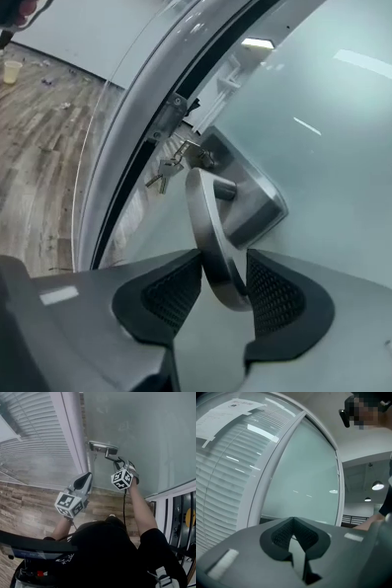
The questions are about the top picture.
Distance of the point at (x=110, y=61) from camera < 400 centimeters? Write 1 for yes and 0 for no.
1
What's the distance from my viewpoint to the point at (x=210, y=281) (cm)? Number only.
10.6
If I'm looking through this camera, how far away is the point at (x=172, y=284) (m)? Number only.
0.077
